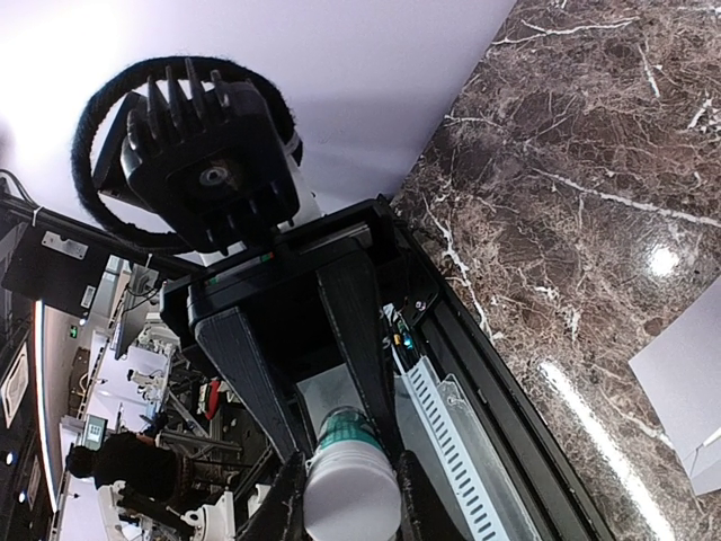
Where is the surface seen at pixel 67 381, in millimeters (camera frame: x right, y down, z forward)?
(-4144, 1611, 4456)

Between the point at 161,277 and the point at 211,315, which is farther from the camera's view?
the point at 161,277

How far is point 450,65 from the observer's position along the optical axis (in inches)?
24.01

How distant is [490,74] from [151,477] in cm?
262.3

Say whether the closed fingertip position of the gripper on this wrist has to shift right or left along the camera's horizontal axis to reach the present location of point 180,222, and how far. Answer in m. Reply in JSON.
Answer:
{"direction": "left", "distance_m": 0.045}

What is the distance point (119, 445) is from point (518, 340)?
101.84 inches

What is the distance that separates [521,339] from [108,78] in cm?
70.7

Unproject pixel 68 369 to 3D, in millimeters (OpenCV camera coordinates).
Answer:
(-4168, 1443, 4543)

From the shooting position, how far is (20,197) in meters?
0.55

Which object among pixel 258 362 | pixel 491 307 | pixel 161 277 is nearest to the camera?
pixel 258 362

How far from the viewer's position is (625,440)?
0.23 m

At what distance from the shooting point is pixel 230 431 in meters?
3.49

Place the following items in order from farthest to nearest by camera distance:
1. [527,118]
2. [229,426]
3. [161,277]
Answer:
[229,426] → [161,277] → [527,118]

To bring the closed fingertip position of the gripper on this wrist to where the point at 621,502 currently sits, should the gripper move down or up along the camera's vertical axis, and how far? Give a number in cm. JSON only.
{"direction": "down", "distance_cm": 12.5}

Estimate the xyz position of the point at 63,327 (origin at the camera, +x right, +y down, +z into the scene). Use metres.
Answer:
(-4.134, 0.808, 4.487)

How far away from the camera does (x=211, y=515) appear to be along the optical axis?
62 millimetres

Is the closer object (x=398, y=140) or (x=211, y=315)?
(x=211, y=315)

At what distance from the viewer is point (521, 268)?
38.7 cm

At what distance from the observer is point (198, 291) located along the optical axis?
14.1cm

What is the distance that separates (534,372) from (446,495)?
0.527 ft

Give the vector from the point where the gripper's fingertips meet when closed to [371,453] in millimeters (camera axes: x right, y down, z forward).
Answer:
(5, -8, -8)

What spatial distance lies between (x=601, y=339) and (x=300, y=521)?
31.0 centimetres

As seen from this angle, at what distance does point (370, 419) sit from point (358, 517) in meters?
0.04

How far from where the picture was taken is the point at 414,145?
0.68 metres

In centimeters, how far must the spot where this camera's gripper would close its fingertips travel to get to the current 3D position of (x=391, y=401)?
2.9

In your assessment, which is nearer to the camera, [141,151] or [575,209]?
[141,151]

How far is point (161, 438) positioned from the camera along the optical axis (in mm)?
2740
